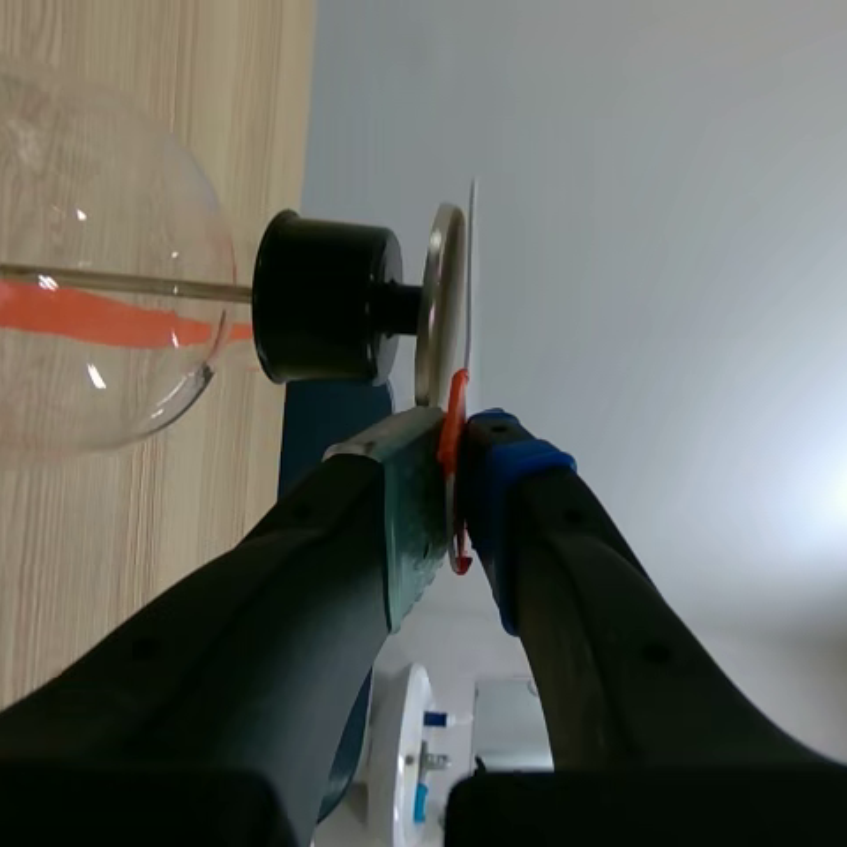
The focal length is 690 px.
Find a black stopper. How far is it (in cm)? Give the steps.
Position in the image: (334, 304)
Opposite edges: (335, 377), (338, 222)
Span in the image = sqrt((338 - 335)^2 + (377 - 222)^2) = 155 px
Actual span: about 3.4 cm
Distance from the camera = focal length * actual span / span in the image = 690 * 3.4 / 155 = 15.1 cm
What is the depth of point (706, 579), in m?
2.40
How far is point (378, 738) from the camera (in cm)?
227.9
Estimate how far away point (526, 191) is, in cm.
115.1
